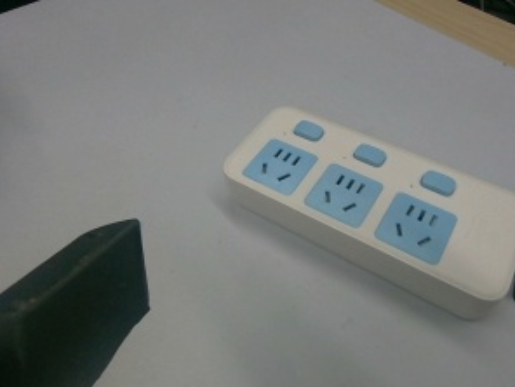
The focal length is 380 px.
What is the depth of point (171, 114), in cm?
29.6
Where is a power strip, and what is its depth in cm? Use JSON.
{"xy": [427, 225], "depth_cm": 19.6}
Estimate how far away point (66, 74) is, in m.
0.332
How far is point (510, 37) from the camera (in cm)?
35.7
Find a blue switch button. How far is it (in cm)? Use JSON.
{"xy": [437, 182], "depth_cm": 20.9}
